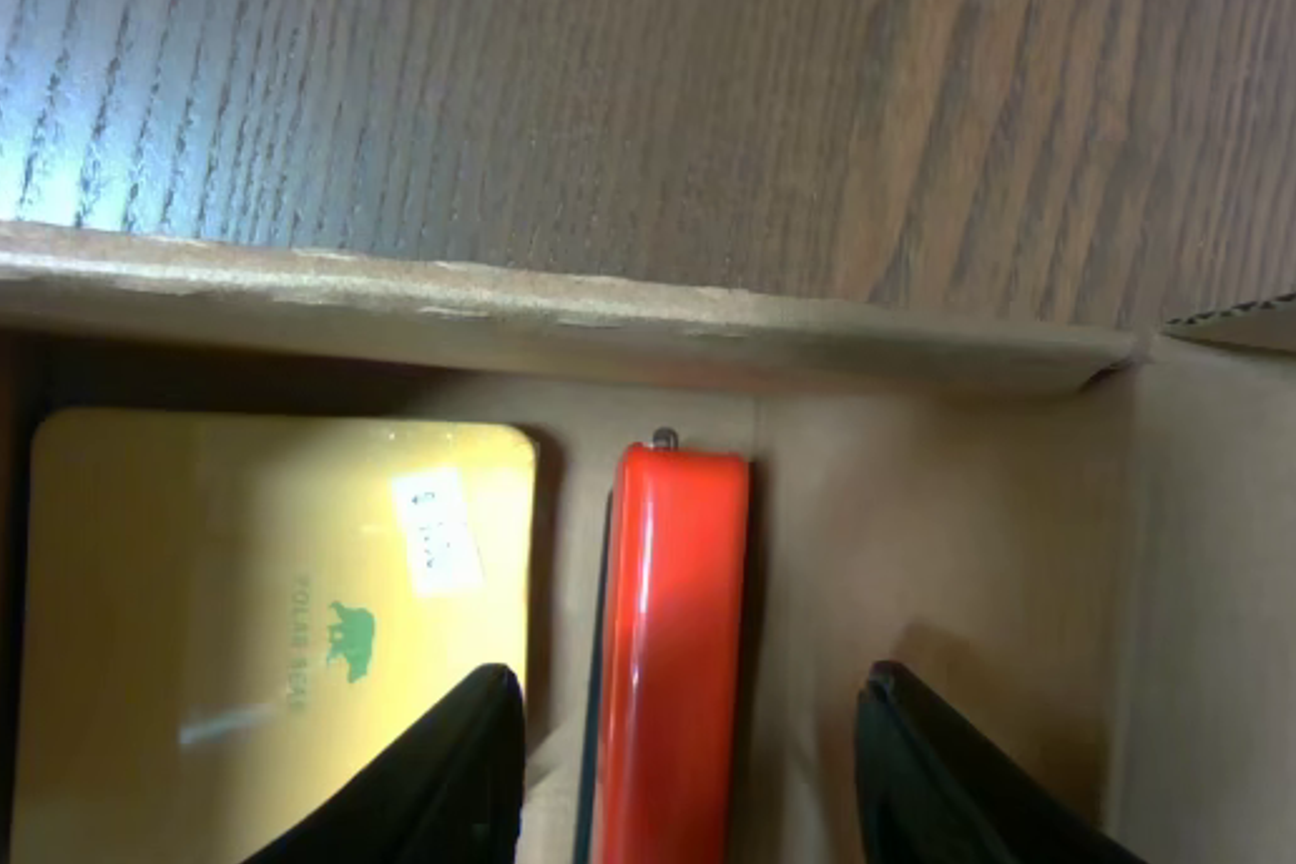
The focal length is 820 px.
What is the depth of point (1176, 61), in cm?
19.4
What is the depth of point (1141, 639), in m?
0.076
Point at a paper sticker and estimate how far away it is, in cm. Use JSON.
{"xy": [428, 493], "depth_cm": 14.5}
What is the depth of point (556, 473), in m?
0.161
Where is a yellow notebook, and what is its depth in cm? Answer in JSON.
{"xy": [277, 586], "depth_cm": 14.0}
